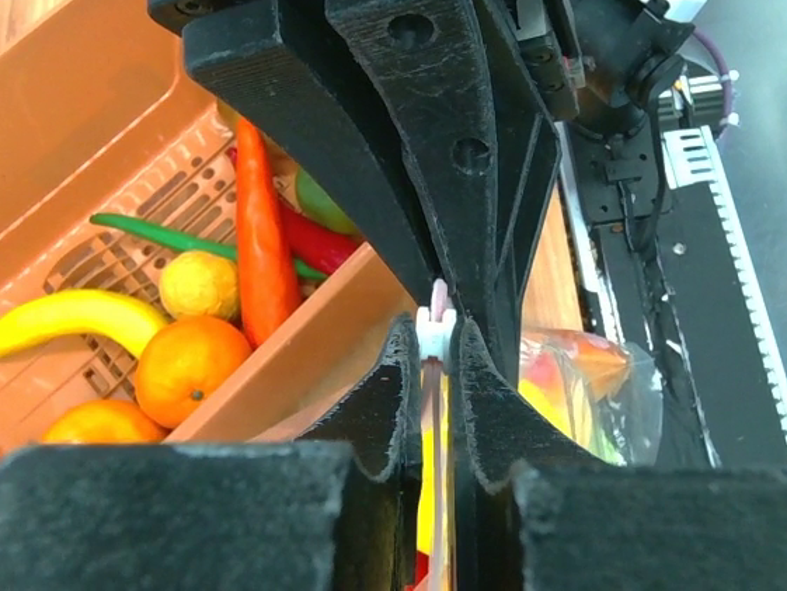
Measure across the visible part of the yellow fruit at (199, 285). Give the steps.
Actual size ≈ 5.2 cm
Opposite edges: (160, 285), (237, 285)
Size in the image = 237 − 160 = 77 px
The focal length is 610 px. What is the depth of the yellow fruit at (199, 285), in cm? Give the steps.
Depth = focal length × actual size ÷ size in the image = 610 × 5.2 ÷ 77 = 41.2 cm
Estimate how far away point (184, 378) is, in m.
0.369
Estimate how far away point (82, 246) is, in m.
0.484
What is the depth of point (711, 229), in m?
0.474
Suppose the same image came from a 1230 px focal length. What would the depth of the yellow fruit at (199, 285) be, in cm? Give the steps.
Depth = focal length × actual size ÷ size in the image = 1230 × 5.2 ÷ 77 = 83.1 cm
